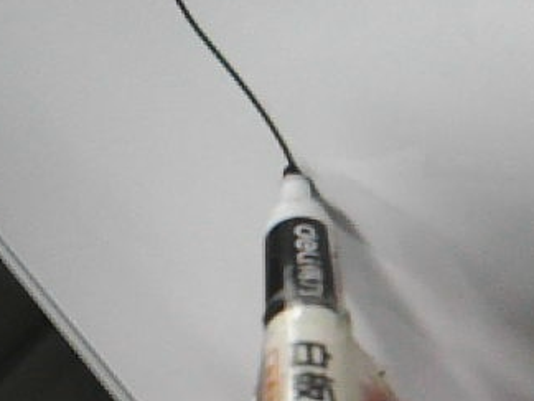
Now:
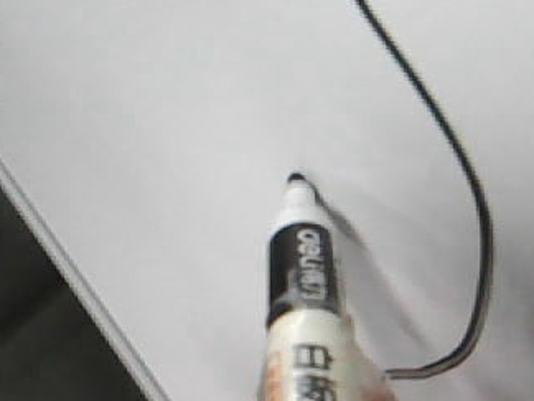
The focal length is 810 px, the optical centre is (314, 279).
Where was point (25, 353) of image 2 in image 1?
[20, 391]
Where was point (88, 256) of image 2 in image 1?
[41, 272]
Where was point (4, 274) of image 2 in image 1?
out of view
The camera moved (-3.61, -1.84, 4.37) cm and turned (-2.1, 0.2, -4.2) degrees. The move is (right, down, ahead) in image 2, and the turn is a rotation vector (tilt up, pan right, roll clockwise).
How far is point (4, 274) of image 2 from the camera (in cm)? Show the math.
In image 1: out of view, so can't triangulate
Estimated depth ≈ 117.8 cm
